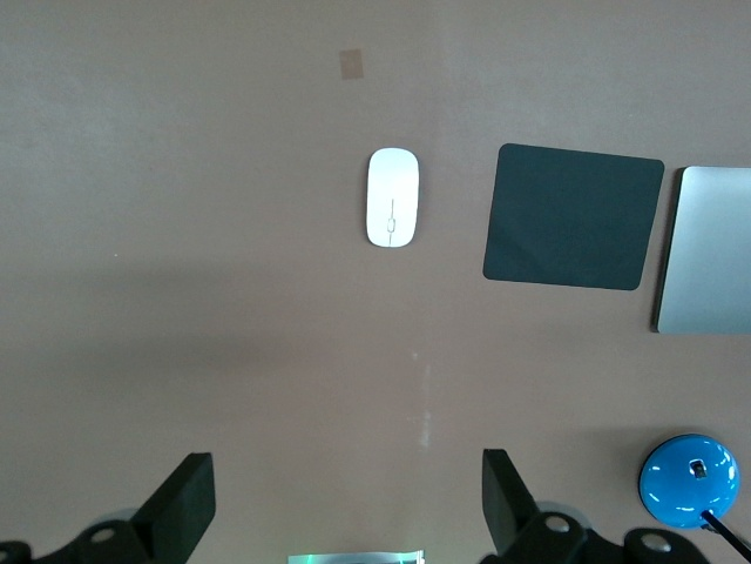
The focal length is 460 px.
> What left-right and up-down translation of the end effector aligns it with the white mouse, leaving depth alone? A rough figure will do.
25 mm to the right / 163 mm up
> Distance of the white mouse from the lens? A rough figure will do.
518 mm
